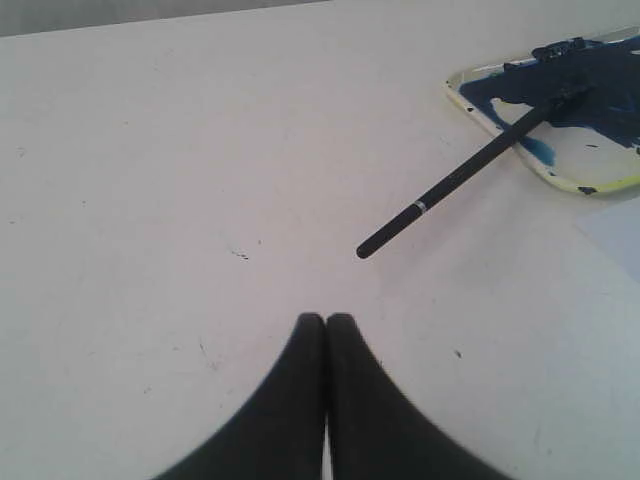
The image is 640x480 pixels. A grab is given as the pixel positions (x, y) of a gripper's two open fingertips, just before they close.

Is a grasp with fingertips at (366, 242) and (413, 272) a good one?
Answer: No

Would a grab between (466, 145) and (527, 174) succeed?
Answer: Yes

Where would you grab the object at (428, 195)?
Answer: [[455, 150], [494, 211]]

